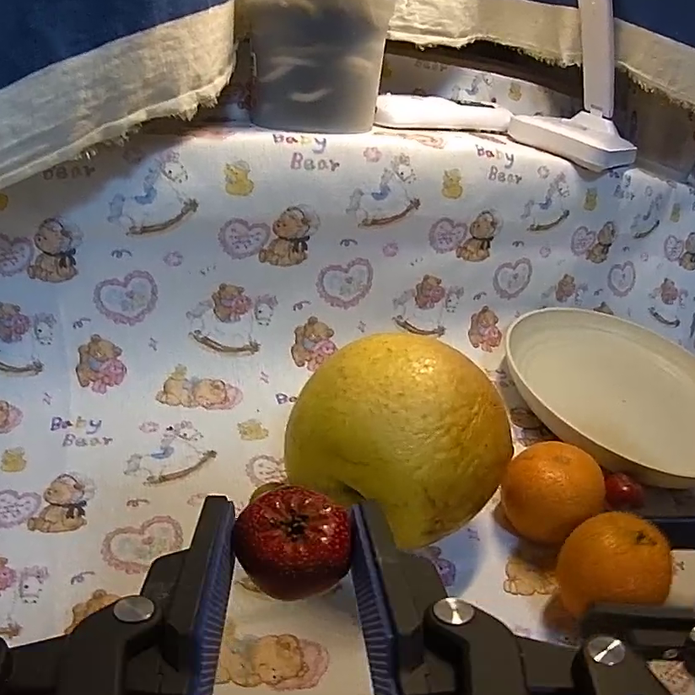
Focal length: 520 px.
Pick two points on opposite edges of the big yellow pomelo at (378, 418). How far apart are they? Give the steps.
Real size ≈ 8.1 cm
Edges: (309, 378), (496, 488)
Size in pixels = √((496 − 309)² + (488 − 378)²) = 217 px
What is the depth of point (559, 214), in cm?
32.4
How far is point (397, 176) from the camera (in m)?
0.28
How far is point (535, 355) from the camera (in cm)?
33.8
